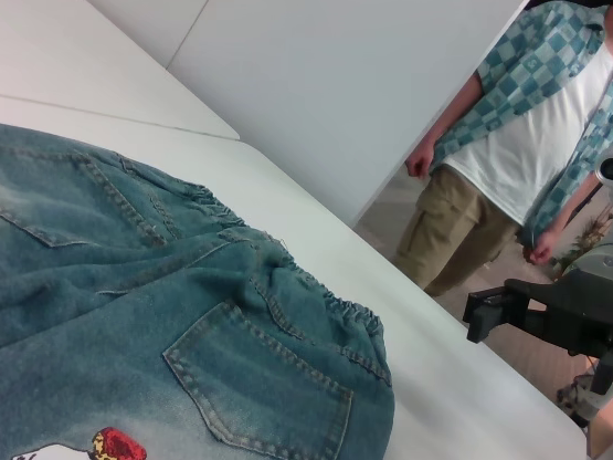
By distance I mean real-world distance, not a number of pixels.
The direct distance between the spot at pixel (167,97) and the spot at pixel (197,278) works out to 49 centimeters.
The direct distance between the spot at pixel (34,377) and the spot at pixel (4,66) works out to 41 centimeters.
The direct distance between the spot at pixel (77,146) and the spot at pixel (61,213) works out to 11 centimeters.
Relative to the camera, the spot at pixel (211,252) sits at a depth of 47 centimeters.
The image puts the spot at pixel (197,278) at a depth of 44 centimeters.
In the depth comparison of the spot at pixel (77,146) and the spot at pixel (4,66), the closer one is the spot at pixel (77,146).
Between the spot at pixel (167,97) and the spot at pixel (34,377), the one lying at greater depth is the spot at pixel (167,97).
